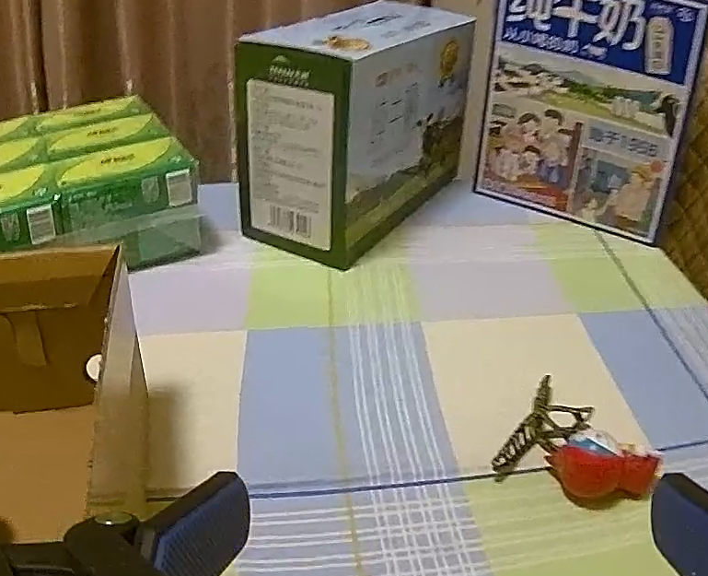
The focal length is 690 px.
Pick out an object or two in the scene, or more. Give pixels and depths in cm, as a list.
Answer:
- dark metal hair clip (539, 429): 47.1 cm
- open cardboard box (1, 318): 42.4 cm
- blue milk case (595, 97): 67.3 cm
- green-and-blue milk case (351, 134): 58.1 cm

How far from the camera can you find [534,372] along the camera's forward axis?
53.1 centimetres

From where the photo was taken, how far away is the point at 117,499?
1.002 ft

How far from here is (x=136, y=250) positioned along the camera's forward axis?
622 millimetres

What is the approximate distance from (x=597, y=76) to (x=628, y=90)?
0.04m

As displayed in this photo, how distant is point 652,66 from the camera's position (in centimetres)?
62.4

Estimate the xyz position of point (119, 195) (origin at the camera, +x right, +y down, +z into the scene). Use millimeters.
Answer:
(-211, -82, 586)

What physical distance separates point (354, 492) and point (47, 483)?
8.18 inches

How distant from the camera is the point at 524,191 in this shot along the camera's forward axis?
2.514 feet

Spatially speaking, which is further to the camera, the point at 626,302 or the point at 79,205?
the point at 626,302

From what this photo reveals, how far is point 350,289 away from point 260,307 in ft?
0.28

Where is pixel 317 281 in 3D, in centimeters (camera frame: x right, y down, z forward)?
(-3.4, -0.6, 63.1)

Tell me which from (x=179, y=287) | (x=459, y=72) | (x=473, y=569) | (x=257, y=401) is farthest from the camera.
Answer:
(x=459, y=72)

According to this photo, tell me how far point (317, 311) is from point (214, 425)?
0.513 ft

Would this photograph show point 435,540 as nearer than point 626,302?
Yes

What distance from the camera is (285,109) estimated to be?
1.951ft

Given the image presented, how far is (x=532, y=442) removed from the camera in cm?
46.1

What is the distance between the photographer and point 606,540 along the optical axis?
1.279ft
